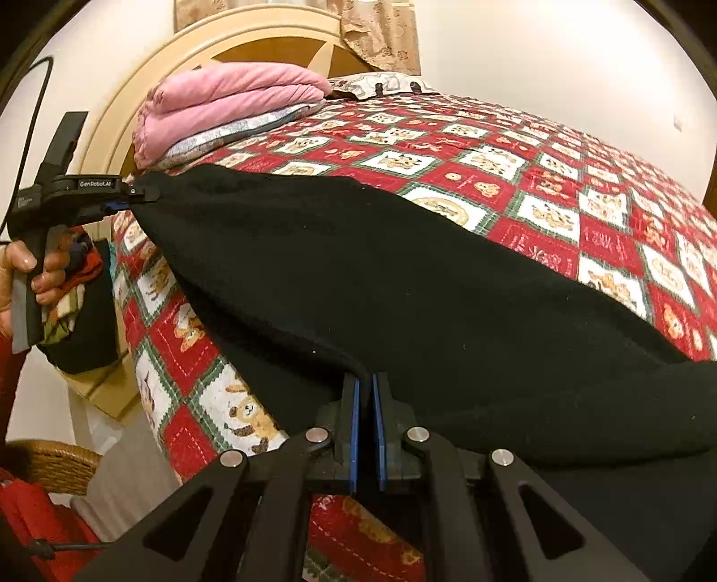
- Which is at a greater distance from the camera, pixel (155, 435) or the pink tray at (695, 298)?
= Not in view.
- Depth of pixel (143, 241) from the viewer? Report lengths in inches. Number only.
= 11.5
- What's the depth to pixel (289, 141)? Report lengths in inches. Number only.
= 16.9
